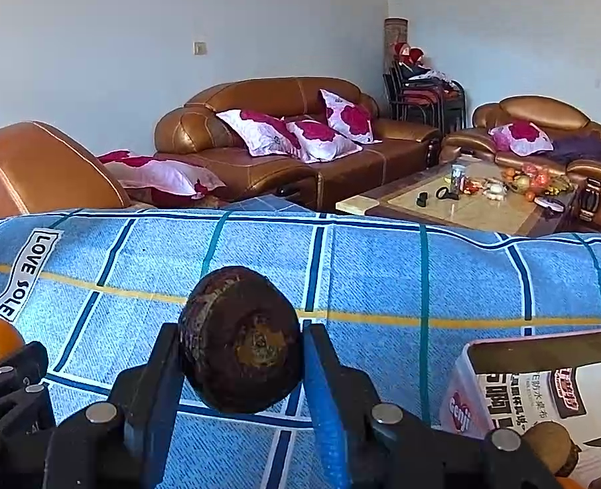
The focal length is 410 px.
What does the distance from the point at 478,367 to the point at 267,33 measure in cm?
307.8

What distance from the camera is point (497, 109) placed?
326.4cm

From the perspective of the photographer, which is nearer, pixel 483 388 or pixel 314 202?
pixel 483 388

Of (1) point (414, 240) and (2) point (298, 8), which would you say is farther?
(2) point (298, 8)

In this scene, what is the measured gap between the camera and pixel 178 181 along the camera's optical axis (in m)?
1.310

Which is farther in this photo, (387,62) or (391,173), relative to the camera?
(387,62)

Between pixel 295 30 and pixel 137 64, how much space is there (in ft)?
4.734

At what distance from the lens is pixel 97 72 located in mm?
1943

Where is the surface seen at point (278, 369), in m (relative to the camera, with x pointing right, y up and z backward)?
(-0.006, -0.035, -0.110)

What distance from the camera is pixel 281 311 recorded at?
0.113m

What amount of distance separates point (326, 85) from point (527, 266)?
3.060 metres

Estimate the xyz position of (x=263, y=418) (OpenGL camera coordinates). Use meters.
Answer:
(-0.018, -0.096, -0.211)

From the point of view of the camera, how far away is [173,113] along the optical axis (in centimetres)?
232.9

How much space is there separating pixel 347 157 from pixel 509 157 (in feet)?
4.380

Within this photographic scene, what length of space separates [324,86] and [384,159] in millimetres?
884

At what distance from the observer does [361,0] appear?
352.3 cm

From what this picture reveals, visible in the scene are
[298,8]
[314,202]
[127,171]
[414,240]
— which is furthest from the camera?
[298,8]

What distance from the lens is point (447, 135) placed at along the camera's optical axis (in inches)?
125.49

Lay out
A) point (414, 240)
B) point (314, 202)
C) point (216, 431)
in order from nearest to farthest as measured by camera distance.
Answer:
point (216, 431) → point (414, 240) → point (314, 202)

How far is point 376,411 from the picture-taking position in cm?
8.0

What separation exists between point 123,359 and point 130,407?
0.187m

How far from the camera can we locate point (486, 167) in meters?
2.030

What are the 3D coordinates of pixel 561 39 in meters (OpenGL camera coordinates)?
(2.591, 1.871, -2.949)
